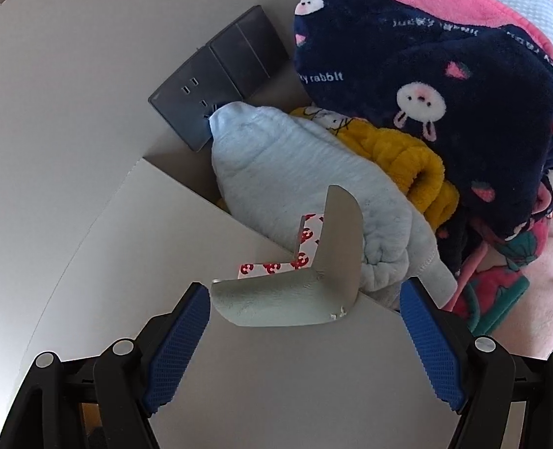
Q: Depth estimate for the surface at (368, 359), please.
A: about 12 centimeters
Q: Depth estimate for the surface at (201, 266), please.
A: about 18 centimeters
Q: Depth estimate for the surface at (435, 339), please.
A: about 8 centimeters
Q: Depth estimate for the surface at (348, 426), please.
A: about 11 centimeters
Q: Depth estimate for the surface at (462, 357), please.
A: about 7 centimeters
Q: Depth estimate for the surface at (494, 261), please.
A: about 28 centimeters
